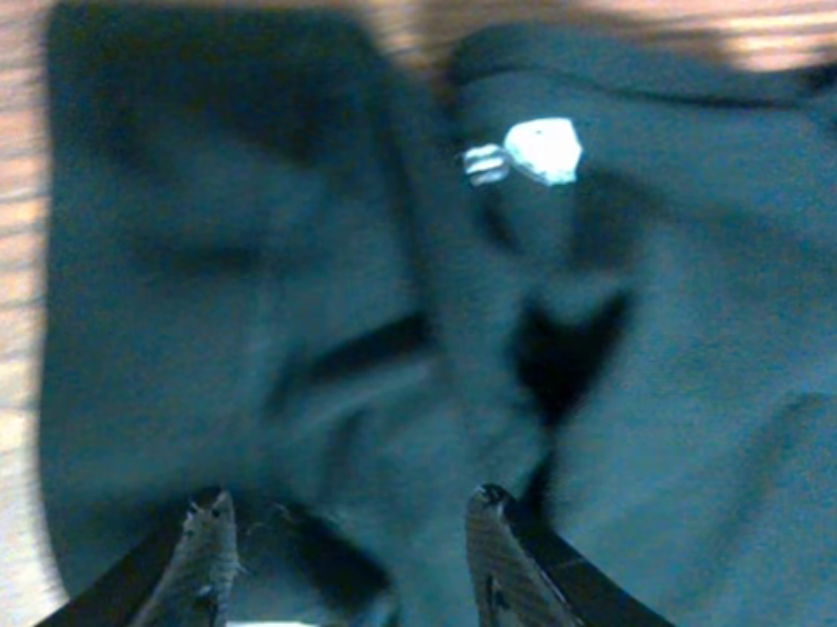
Q1. To bring the fabric at pixel (358, 337) to the small white label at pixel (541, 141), should the robot move it toward the left or the right side of the image?
A1. right

Q2. In the image, should the small white label move up or down to reach the fabric at pixel (358, 337)?
A2. down

Q3. Based on the image, is the small white label less than 0.043 meters across?
A3. yep

